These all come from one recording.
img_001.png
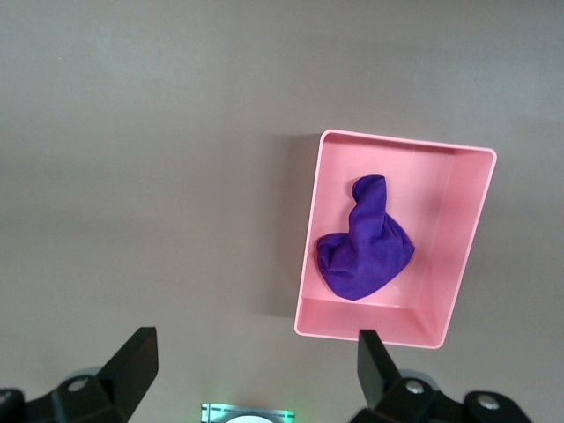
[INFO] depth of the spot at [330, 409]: 28.1 inches
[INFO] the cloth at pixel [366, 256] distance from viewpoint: 22.4 inches
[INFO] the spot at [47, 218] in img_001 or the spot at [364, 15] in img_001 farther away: The spot at [47, 218] in img_001
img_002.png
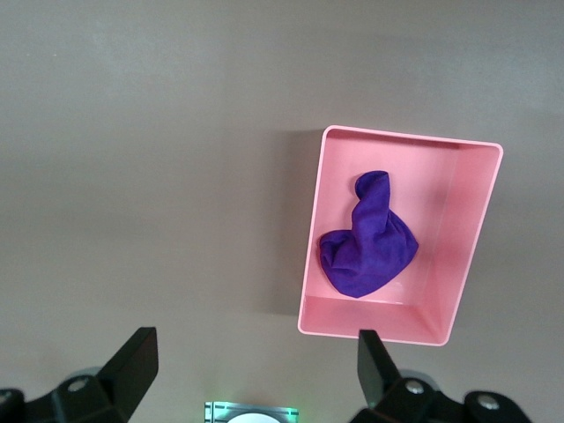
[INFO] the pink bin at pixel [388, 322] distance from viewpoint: 23.1 inches
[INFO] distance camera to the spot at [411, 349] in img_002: 26.3 inches
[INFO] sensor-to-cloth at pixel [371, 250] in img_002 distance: 22.2 inches
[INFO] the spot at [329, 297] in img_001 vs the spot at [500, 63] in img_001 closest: The spot at [500, 63] in img_001
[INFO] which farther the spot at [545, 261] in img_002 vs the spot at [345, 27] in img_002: The spot at [545, 261] in img_002
